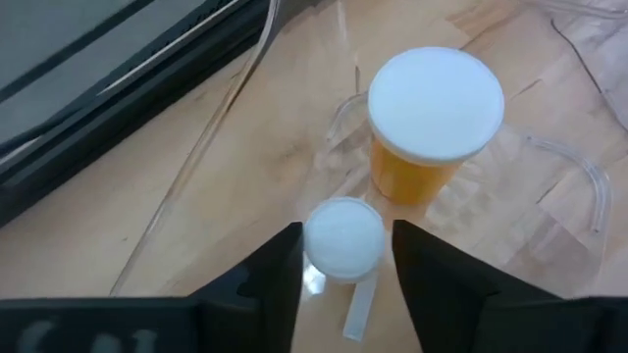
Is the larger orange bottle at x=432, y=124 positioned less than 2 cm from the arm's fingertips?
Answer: No
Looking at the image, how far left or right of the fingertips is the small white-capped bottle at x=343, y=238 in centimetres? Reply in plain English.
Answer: 0.1 cm to the left, more or less.
